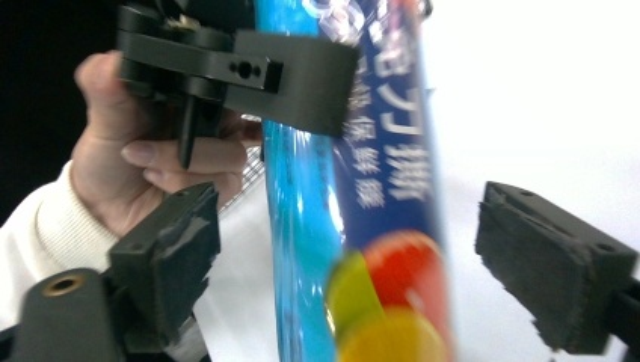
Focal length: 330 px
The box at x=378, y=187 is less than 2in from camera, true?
no
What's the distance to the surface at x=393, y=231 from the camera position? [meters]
approximately 0.102m
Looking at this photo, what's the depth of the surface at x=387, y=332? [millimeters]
approximately 99mm
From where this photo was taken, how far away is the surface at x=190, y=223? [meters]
approximately 0.079m
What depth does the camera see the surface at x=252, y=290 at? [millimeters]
approximately 279mm
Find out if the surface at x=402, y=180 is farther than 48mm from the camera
yes
